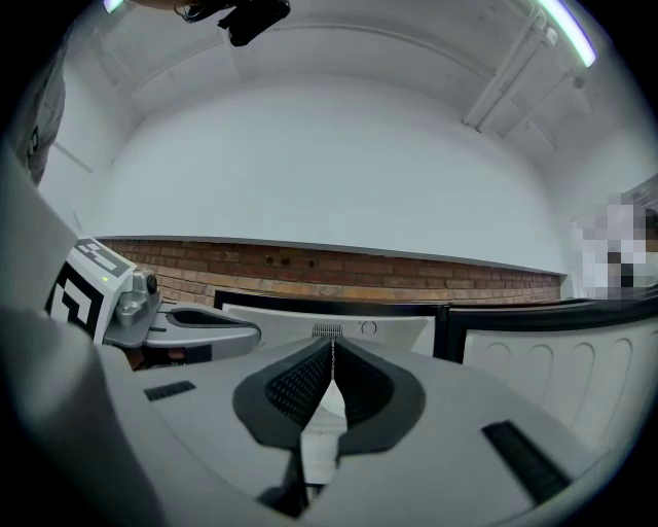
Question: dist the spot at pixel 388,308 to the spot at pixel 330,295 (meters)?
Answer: As the crow flies, the spot at pixel 388,308 to the spot at pixel 330,295 is 0.425 m.

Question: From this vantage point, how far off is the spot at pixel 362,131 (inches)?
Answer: Relative to the camera, the spot at pixel 362,131 sits at a depth of 27.3 in.

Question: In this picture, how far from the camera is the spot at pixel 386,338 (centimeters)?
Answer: Looking through the camera, the spot at pixel 386,338 is about 40.7 cm away.

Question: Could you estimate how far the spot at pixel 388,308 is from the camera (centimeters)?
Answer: Measured from the camera, the spot at pixel 388,308 is 24.0 cm away.

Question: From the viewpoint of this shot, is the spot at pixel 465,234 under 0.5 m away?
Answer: no

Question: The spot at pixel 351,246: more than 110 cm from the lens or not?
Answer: no

